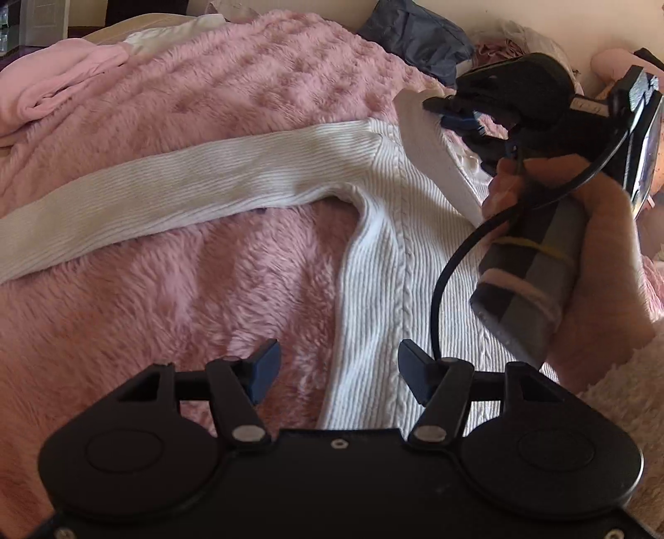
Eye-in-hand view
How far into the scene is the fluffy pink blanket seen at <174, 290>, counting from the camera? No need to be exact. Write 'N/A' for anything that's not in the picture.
Roughly 17 centimetres.
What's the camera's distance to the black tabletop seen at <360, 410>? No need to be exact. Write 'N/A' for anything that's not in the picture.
N/A
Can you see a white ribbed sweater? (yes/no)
Yes.
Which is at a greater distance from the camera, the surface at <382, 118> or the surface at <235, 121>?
The surface at <382, 118>.
